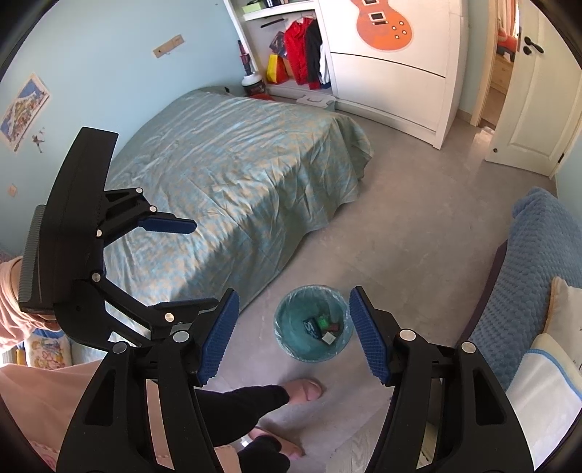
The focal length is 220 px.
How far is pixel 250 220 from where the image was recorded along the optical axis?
2.259ft

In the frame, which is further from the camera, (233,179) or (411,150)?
(411,150)

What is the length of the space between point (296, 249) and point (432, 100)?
1149mm

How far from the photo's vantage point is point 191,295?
2.105 feet

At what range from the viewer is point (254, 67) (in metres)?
1.562

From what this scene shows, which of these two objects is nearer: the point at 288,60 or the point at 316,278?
the point at 316,278

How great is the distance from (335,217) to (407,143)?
724 millimetres

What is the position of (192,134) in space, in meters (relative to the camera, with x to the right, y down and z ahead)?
(-0.523, -0.529, 0.968)

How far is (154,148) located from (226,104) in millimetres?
491

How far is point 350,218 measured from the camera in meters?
1.050

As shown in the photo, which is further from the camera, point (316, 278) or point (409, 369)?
point (316, 278)

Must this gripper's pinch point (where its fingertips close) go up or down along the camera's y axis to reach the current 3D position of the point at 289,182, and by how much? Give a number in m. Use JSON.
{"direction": "up", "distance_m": 0.222}

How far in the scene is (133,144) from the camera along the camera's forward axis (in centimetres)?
122.4

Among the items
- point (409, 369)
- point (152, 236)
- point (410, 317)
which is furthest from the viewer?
point (410, 317)

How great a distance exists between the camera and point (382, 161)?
1.168 metres

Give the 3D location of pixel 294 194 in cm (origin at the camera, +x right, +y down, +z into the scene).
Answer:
(-0.1, -15.2, 78.1)

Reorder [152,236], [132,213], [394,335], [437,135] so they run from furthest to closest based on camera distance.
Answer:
[437,135]
[152,236]
[132,213]
[394,335]

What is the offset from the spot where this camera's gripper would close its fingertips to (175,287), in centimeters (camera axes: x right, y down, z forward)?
(-36.0, 11.5, 46.7)

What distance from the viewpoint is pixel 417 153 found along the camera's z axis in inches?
44.98

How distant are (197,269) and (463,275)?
1074 mm

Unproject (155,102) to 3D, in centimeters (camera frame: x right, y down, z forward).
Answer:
(-110.6, -108.0, 127.8)

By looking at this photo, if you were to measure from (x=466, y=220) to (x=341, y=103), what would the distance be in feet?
3.842

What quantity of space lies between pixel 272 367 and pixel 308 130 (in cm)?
94.6

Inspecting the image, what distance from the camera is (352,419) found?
0.646 meters

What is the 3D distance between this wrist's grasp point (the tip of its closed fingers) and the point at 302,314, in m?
0.739

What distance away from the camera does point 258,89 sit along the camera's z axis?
167.6cm

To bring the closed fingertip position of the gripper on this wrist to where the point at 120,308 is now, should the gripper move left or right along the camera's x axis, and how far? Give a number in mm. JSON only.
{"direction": "left", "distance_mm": 121}
